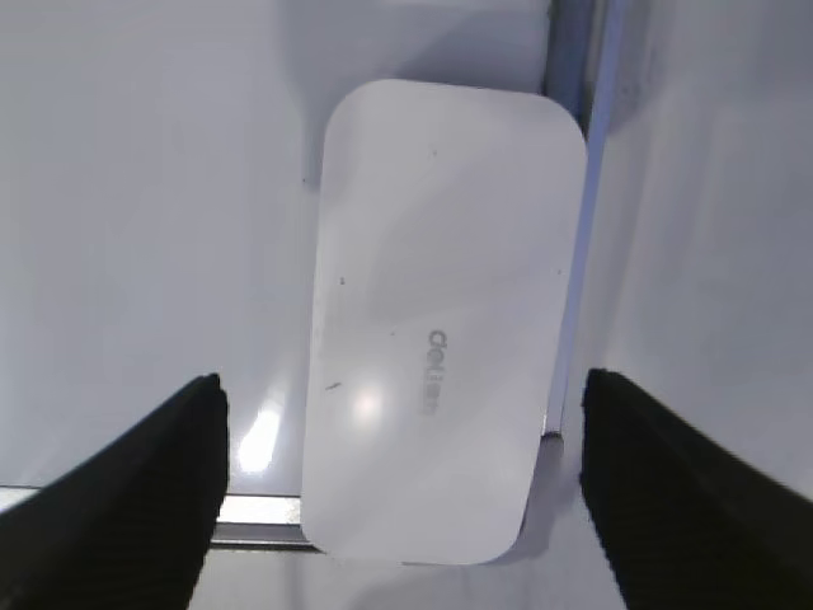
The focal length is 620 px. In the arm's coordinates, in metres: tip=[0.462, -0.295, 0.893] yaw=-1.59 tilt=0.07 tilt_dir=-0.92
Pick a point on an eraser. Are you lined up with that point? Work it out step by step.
Eraser: at (437, 318)
Where the gripper would land: (392, 326)
Offset right in the image ≈ 0.011 m
Offset up in the image ≈ 0.001 m
Image right, in the arm's axes = (cos(yaw), sin(yaw)) = (cos(-1.59), sin(-1.59)) = (-0.019, -1.000)
Image up, in the arm's axes = (-sin(yaw), cos(yaw)) = (1.000, -0.019)
Move = offset right × image right + offset up × image up = 0.011 × (-0.019, -1.000) + 0.001 × (1.000, -0.019) = (0.001, -0.011) m
Goal = tip + move = (0.462, -0.295) + (0.001, -0.011) = (0.463, -0.306) m
Distance to move = √(0.001² + (-0.011)²) = 0.011 m
Lined up (within 0.02 m)? 0.011 < 0.02, so yes
